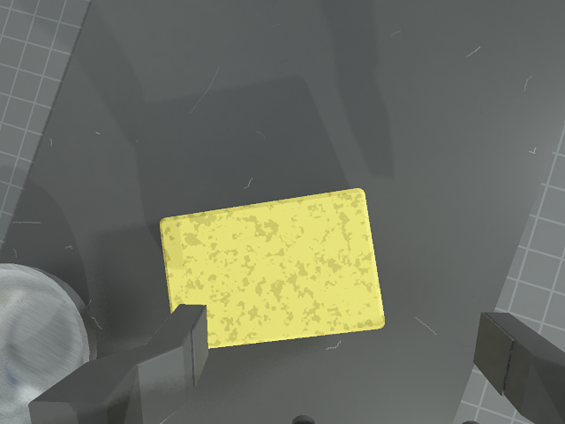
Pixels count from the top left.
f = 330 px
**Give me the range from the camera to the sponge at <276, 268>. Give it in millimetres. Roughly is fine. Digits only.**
143

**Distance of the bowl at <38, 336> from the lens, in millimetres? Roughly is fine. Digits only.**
186

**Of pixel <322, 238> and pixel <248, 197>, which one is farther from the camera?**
pixel <248, 197>

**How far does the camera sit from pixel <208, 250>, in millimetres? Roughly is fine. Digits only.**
146

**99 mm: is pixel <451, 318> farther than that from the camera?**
Yes

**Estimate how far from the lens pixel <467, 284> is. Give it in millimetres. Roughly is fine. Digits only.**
168

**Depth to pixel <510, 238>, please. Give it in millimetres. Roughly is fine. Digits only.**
167

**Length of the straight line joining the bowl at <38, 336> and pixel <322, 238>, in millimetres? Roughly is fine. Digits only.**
174

